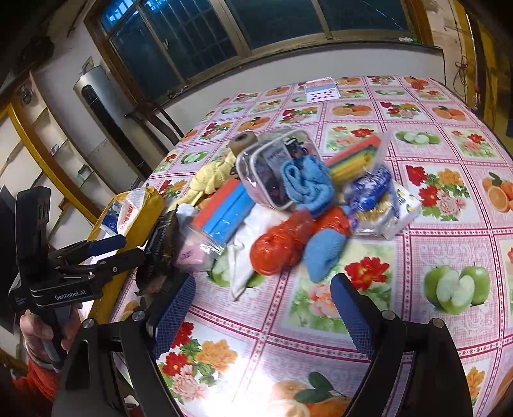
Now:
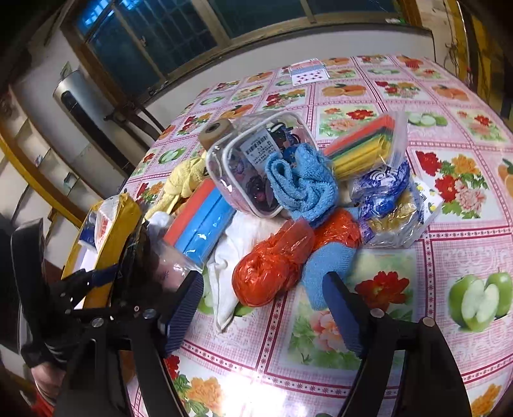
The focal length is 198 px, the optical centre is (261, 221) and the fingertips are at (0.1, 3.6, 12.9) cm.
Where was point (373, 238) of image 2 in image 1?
[357, 227]
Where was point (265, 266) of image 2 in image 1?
[276, 241]
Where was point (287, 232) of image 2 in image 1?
[294, 219]
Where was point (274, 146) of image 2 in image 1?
[288, 156]
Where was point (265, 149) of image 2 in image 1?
[281, 157]
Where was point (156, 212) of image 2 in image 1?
[181, 204]
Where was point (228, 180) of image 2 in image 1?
[253, 178]
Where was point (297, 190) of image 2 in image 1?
[302, 188]
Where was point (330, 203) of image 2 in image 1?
[326, 198]
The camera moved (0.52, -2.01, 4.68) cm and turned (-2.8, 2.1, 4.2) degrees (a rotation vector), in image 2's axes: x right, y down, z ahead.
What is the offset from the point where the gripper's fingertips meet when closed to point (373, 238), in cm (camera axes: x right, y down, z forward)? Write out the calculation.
Match in image 1: (357, 227)
Lens distortion: too large to triangulate
Depth by eye ≈ 11.5 cm
Right of the camera ≈ 7.3 cm
Down from the camera ≈ 1.2 cm
From the fingertips = (right, down, depth) − fingertips = (7.3, 1.2, 11.5) − (0.1, 3.6, 12.9) = (7.2, -2.4, -1.4) cm
Between the fingers? no
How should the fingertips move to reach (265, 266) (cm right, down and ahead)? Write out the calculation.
Match in image 1: (276, 241)
Lens distortion: small
With the camera's turn undone = (276, 241) rotated by (2.8, -2.1, -4.2) degrees = (270, 230)
Disparity in y = 230 − 266 = -36 px
Pixels from centre = 230 − 221 = 9 px
Depth = (focal length × move down − pixels from centre × move ahead) / disparity = (198 × (-2.01) − 9 × 4.68) / (-36) = (-397.98 − 42.12) / (-36) = -440.1 / (-36) = 12.2 cm
Right of the camera = (x − centre x) × depth / focal length = (265 − 261) × 12.2 / 198 = 0.2 cm
Down from the camera = (y − centre y) × depth / focal length = (266 − 221) × 12.2 / 198 = 2.8 cm
From the fingertips = (right, down, depth) − fingertips = (0.2, 2.8, 12.2) − (0.1, 3.6, 12.9) = (0.1, -0.8, -0.7) cm
Between the fingers? yes
